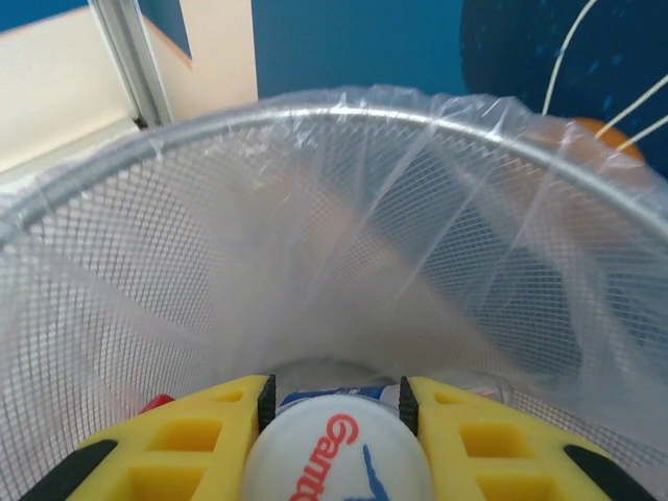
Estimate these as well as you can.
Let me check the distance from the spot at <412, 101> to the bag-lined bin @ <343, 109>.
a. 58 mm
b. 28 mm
b. 28 mm
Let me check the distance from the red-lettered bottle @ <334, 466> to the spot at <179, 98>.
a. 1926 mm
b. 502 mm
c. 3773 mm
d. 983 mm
b. 502 mm
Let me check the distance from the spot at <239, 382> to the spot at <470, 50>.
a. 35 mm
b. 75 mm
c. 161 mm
c. 161 mm
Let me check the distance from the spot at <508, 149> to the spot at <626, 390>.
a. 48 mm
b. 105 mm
b. 105 mm
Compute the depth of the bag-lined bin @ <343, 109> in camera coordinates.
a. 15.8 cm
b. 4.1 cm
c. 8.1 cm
a. 15.8 cm
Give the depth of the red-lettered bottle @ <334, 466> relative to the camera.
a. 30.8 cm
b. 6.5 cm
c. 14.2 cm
b. 6.5 cm
